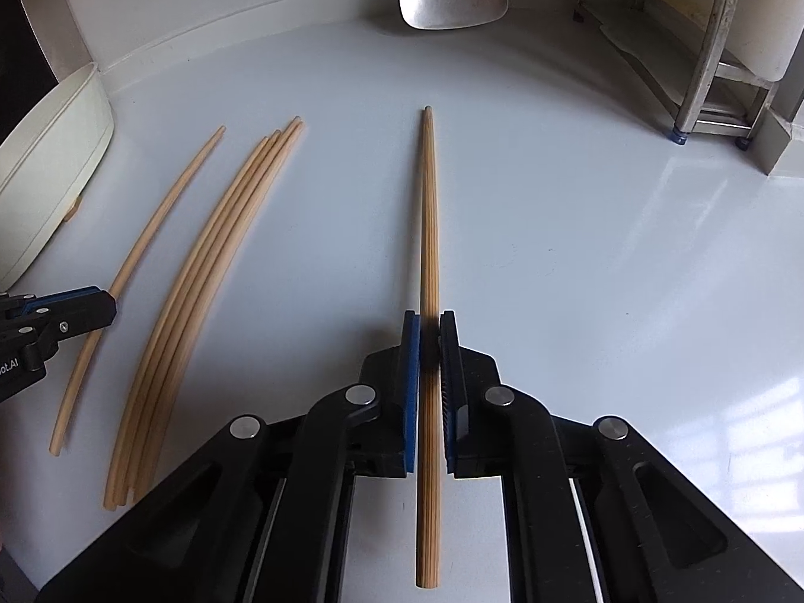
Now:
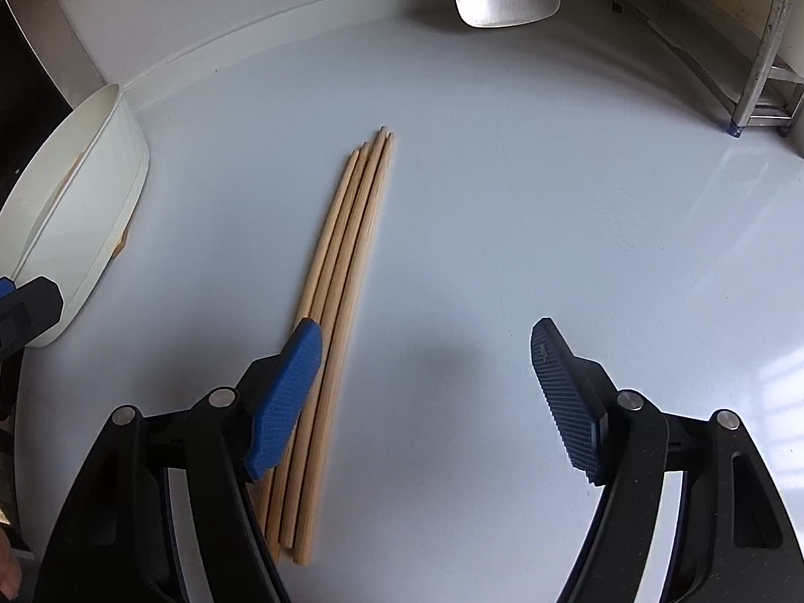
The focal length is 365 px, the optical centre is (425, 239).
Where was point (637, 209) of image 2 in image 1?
[528, 207]
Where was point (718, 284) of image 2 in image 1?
[617, 297]
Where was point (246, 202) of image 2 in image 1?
[171, 178]
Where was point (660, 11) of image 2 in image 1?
[620, 19]
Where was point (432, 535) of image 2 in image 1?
hidden
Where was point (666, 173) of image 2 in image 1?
[577, 173]
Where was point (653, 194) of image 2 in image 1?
[553, 192]
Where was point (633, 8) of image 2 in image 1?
[590, 16]
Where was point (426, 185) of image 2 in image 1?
[315, 171]
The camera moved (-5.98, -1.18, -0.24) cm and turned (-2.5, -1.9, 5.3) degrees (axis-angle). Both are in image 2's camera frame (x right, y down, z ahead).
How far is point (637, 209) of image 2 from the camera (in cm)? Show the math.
In image 1: (528, 207)
Lens distortion: too large to triangulate
Depth ≈ 17.1 cm
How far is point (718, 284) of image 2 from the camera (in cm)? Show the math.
In image 1: (617, 297)
Lens distortion: too large to triangulate
Depth ≈ 14.0 cm
